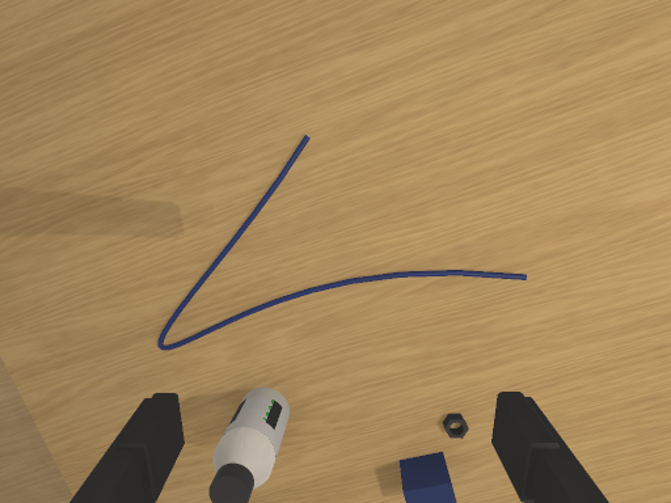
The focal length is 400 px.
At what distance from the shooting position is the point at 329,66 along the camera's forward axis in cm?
32.7

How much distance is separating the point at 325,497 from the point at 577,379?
0.878 feet

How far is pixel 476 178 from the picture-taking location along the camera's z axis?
0.34 meters

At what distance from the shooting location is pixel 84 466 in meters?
0.42

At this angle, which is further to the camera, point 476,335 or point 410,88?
point 476,335

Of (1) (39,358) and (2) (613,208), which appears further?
(1) (39,358)

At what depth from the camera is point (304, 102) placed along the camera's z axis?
334mm

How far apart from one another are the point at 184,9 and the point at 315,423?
385mm

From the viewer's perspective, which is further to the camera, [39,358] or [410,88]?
[39,358]

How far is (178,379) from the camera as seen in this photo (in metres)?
0.39

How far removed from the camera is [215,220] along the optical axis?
0.36 meters

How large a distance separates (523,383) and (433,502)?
0.13 m

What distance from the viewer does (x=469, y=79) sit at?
0.32 metres

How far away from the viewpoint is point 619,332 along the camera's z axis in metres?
0.35

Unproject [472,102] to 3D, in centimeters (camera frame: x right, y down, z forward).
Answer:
(11.1, -12.0, 32.4)

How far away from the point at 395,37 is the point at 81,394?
17.53 inches

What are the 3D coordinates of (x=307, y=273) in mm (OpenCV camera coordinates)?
(-25, 20, 362)
